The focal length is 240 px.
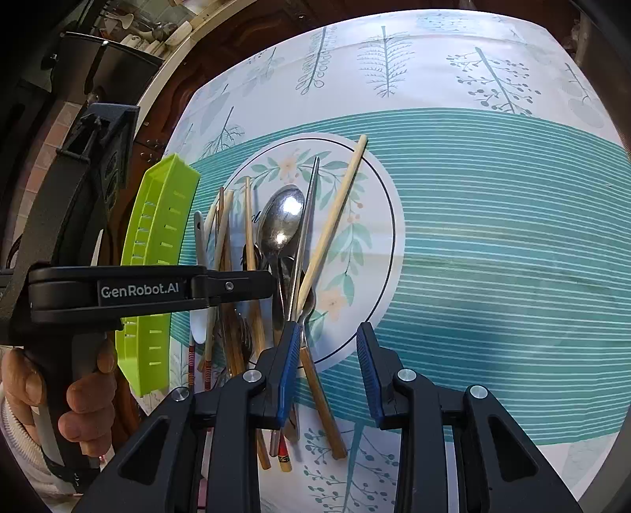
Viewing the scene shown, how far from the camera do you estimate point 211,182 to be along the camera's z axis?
9.60 inches

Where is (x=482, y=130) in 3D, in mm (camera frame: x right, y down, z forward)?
(111, -100, 124)

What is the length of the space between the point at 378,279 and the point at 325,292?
0.036 metres

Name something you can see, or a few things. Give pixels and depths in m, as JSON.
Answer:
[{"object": "large spoon", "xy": [280, 221], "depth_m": 0.179}]

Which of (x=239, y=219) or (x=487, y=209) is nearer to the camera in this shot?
(x=487, y=209)

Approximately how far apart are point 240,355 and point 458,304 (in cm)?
15.9

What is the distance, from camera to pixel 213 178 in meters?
0.244

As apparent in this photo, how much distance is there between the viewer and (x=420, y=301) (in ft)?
0.436

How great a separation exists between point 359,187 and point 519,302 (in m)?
0.128

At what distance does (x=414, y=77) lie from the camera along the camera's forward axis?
152 millimetres

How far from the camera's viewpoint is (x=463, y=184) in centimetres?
12.9

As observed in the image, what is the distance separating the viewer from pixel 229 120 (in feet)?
0.846

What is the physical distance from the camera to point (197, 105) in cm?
33.5

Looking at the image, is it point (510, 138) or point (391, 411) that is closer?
point (391, 411)

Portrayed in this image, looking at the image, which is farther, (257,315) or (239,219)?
(239,219)

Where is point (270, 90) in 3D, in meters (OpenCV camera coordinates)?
(-0.067, -0.222, 0.232)

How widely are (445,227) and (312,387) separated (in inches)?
5.07

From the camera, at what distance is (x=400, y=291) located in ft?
0.457
